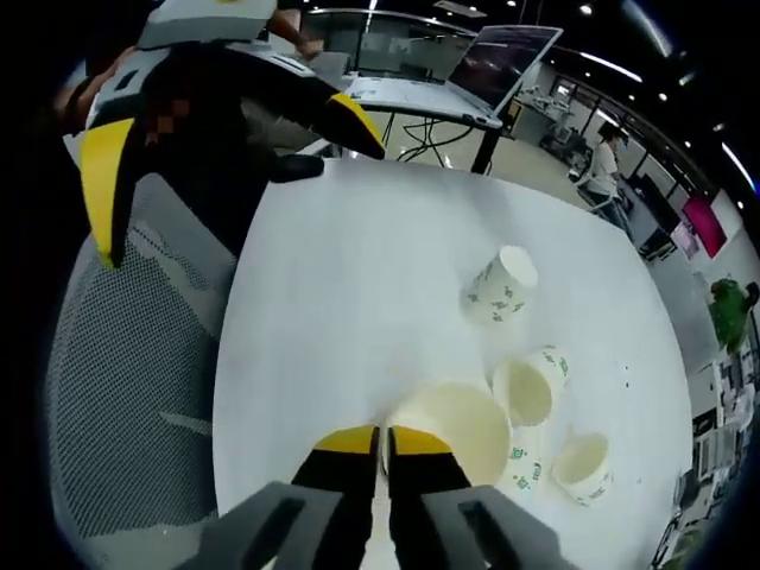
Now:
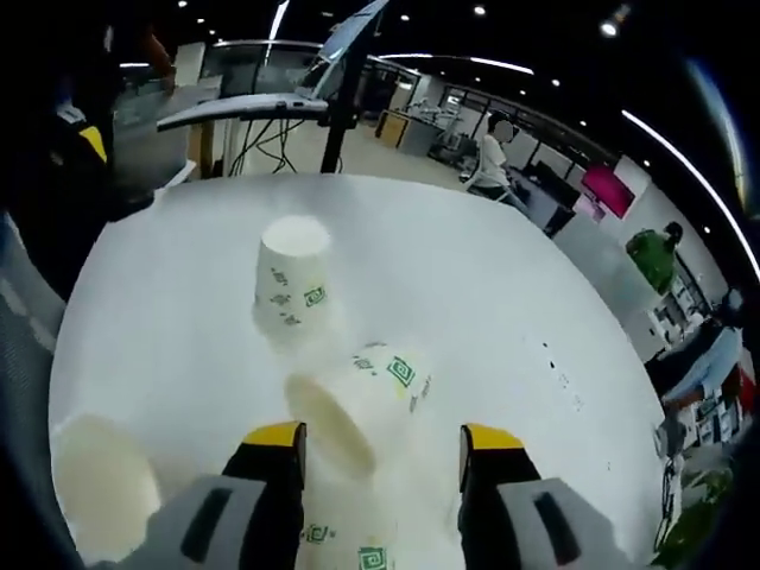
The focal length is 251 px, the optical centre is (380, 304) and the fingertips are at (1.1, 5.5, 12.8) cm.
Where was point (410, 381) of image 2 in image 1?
[566, 373]
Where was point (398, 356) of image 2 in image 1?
[562, 357]
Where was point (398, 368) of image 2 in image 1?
[563, 365]
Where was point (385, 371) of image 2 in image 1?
[559, 365]
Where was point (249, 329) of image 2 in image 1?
[456, 315]
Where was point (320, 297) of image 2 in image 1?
[519, 308]
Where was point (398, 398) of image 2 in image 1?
[561, 382]
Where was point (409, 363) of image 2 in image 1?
[566, 363]
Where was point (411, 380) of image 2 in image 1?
[566, 372]
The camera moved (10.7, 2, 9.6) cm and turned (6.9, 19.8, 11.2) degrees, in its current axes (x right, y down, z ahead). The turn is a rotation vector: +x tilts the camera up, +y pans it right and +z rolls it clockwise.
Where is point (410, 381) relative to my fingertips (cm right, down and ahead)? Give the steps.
Match in image 1: (566, 373)
Lens distortion: too large to triangulate
Depth by eye: about 14.5 cm
Right of the camera: about 1.8 cm
Down from the camera: about 4.6 cm
From the fingertips = (right, down, depth) - fingertips = (1.8, 4.6, 14.5) - (1.1, 5.5, 12.8) = (0.7, -0.9, 1.7) cm
Is that point where the fingertips would close? no
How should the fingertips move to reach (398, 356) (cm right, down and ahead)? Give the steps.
Match in image 1: (562, 357)
Lens distortion: too large to triangulate
Depth by eye: about 15.1 cm
Right of the camera = (x - centre x) * depth / focal length = (398 - 380) * 15.1 / 251 = 1.1 cm
Down from the camera = (y - centre y) * depth / focal length = (356 - 304) * 15.1 / 251 = 3.1 cm
From the fingertips = (right, down, depth) - fingertips = (1.1, 3.1, 15.1) - (1.1, 5.5, 12.8) = (0.0, -2.4, 2.3) cm
Is that point where the fingertips would close? no
